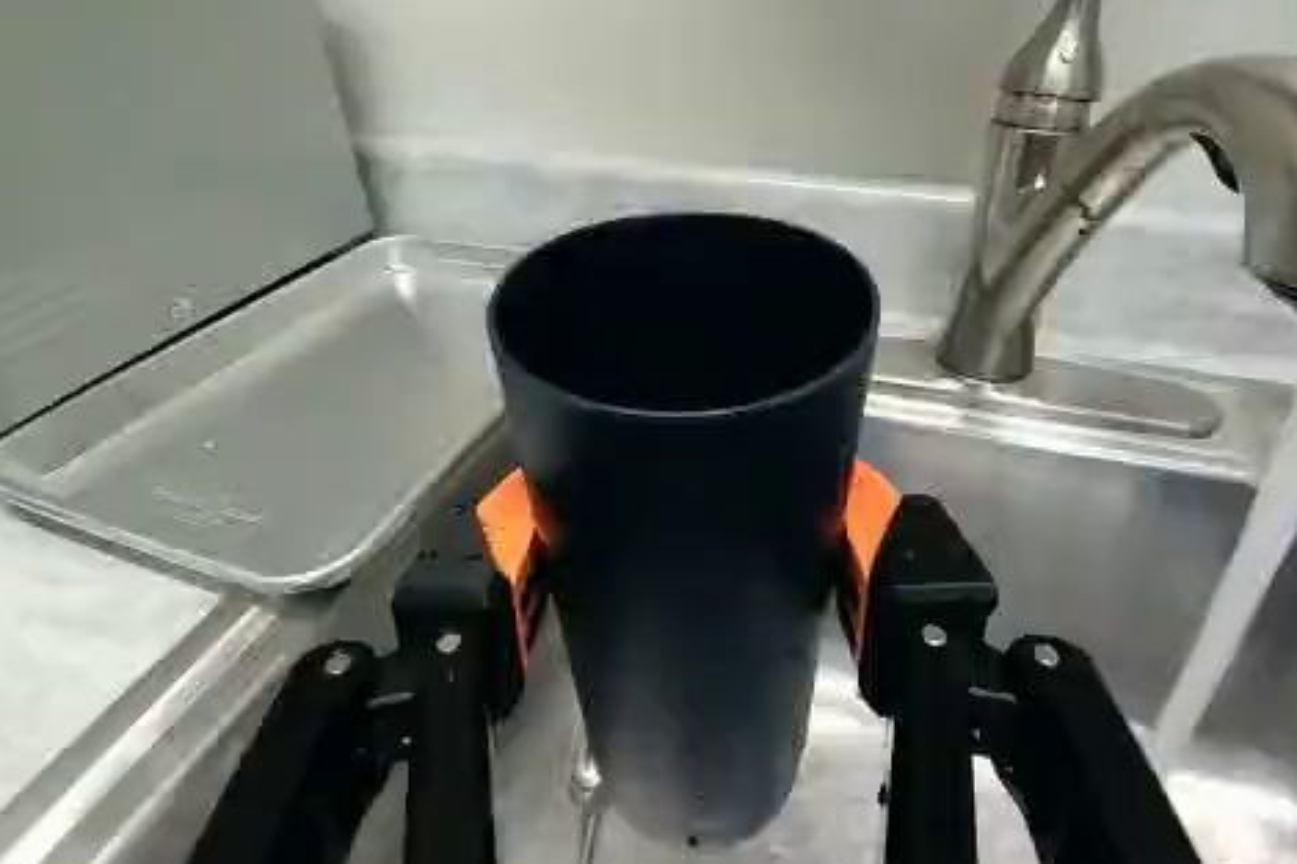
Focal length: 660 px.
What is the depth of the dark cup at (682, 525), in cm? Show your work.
Actual size ≈ 16.3 cm
Opposite edges: (682, 216), (682, 840)
Size in pixels = 840 - 216 = 624 px
Distance = focal length × actual size / size in pixels = 660 × 16.3 / 624 = 17.2 cm
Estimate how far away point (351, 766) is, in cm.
11.3
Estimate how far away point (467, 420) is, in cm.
38.4
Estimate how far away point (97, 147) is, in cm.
35.0
